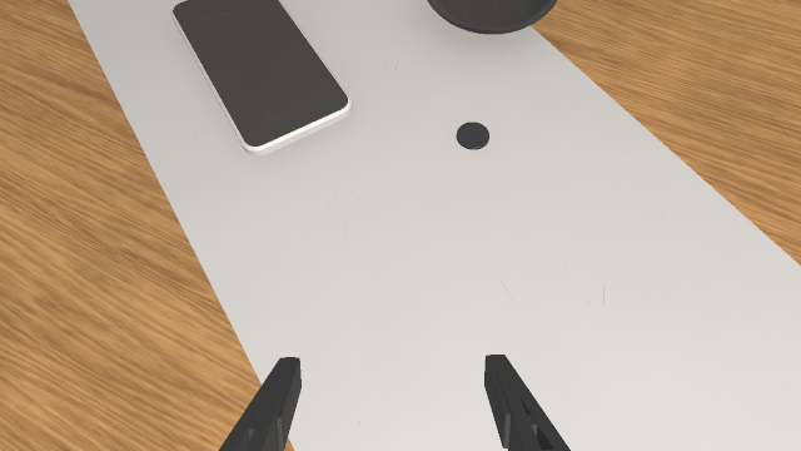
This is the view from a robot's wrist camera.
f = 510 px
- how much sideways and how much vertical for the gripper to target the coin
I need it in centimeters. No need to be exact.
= right 5, up 4
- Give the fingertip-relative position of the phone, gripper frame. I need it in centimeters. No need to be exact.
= left 8, up 8, forward 21
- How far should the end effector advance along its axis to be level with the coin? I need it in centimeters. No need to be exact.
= 18
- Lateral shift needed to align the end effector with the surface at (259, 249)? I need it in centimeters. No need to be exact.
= left 7
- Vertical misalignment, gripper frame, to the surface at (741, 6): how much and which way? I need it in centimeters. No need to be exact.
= up 12
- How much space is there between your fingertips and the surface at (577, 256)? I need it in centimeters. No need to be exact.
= 16
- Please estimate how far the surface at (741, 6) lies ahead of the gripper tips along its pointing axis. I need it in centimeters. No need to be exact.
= 25
